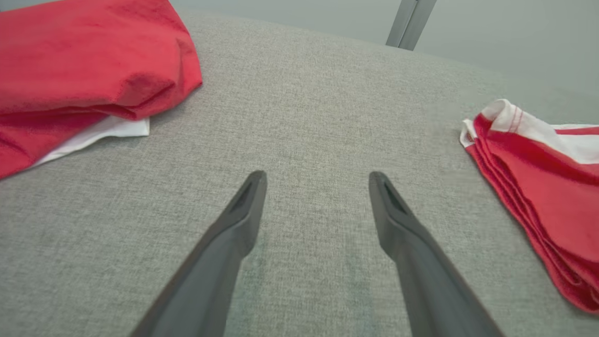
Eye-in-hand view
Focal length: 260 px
I'd like to know which is nearer the camera: pixel (404, 245) or pixel (377, 250). Use a full sentence. Comparing pixel (404, 245) and pixel (377, 250), the smaller distance from the camera belongs to pixel (404, 245).
I'd like to know which is nearer the camera: pixel (332, 274) or pixel (103, 11). Use a full sentence. Comparing pixel (332, 274) and pixel (103, 11), the smaller distance from the camera belongs to pixel (332, 274).
I'd like to know which is nearer the camera: pixel (552, 68) or pixel (217, 307). Use a full sentence. Comparing pixel (552, 68) and pixel (217, 307), the smaller distance from the camera belongs to pixel (217, 307).
Tell me how far it is between pixel (404, 245) and pixel (552, 68). Roughly is fine. Use a full sentence. The Euclidean distance from pixel (404, 245) to pixel (552, 68) measures 88 centimetres.
Please give distance of pixel (217, 307) from pixel (332, 274). Roughly is fine. Use a full sentence. Pixel (332, 274) lies at a distance from pixel (217, 307) of about 7 centimetres.
How far into the scene is pixel (391, 5), counting from the camera? Roughly is fine. Use a full sentence. From where the picture was taken, pixel (391, 5) is about 55 centimetres away.
How far from pixel (391, 5) is pixel (377, 250)? Roughly is fine. Use a full sentence. Pixel (391, 5) lies at a distance from pixel (377, 250) of about 60 centimetres.
